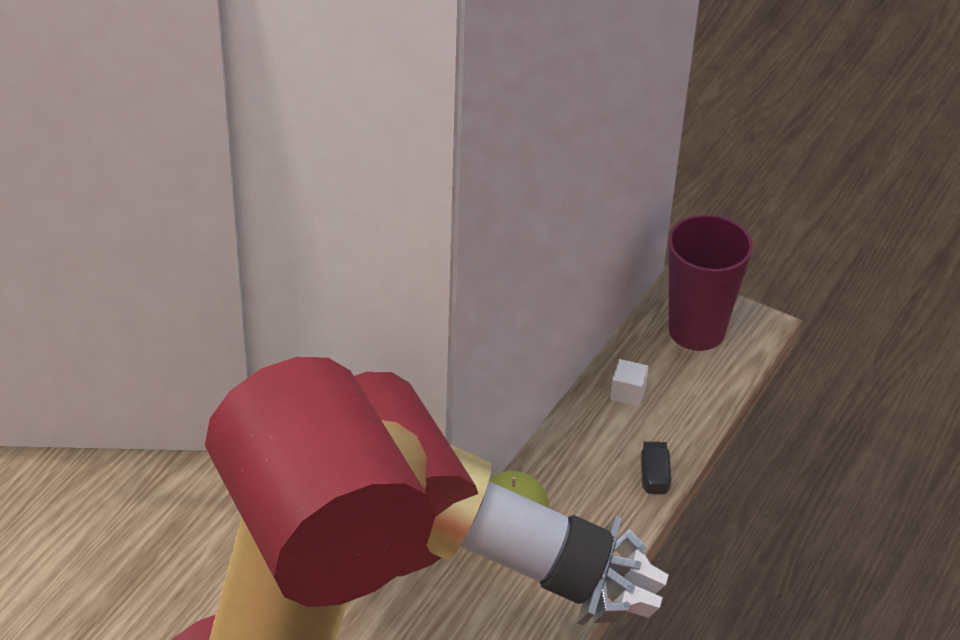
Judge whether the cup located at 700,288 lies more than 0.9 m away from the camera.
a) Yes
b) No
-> a) Yes
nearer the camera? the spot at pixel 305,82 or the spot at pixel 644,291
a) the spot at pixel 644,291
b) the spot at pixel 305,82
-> b) the spot at pixel 305,82
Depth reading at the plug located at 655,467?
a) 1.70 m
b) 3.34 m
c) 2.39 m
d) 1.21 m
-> a) 1.70 m
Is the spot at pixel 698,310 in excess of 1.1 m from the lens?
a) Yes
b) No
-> a) Yes
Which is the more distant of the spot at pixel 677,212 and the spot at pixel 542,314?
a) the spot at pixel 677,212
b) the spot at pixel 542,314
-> a) the spot at pixel 677,212
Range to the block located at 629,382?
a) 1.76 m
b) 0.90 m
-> a) 1.76 m
